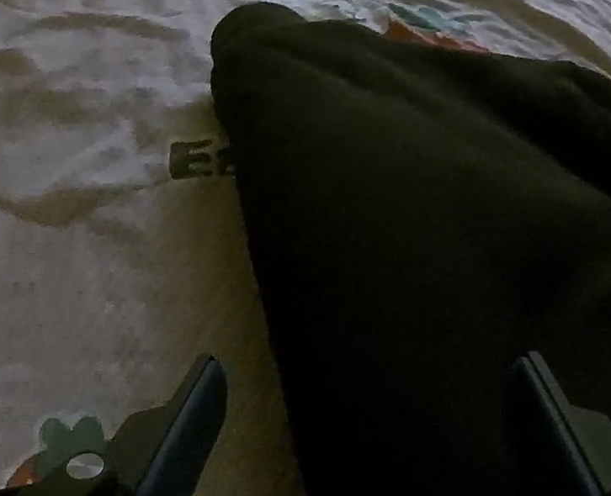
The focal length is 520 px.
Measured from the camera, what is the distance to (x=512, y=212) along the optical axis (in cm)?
14.8

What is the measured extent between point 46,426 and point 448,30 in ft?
1.00

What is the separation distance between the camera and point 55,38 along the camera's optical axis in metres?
0.25

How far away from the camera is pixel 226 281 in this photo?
18.5cm

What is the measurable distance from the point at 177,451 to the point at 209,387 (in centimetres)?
2.0

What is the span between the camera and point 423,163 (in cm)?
15.8

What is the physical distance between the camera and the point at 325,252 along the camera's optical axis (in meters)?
0.14

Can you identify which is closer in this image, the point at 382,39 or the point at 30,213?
the point at 30,213

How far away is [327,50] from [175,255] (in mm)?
100

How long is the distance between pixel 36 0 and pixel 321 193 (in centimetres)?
25.7

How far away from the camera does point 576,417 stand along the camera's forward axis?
0.08 metres

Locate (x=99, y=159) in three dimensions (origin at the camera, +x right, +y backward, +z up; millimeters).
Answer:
(-90, -210, 38)

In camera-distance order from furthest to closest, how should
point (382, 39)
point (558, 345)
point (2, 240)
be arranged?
point (382, 39) → point (2, 240) → point (558, 345)

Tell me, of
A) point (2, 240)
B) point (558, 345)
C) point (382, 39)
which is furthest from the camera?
point (382, 39)

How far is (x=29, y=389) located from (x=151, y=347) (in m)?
0.05

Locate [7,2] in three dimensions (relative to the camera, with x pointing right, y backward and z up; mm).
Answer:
(-198, -269, 156)

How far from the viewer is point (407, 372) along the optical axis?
12.2 centimetres

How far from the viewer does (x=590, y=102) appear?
0.20m

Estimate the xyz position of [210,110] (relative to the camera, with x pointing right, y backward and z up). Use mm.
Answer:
(-45, -235, 64)

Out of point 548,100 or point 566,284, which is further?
point 548,100

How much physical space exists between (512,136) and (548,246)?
62 millimetres

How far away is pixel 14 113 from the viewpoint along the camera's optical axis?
0.718 ft
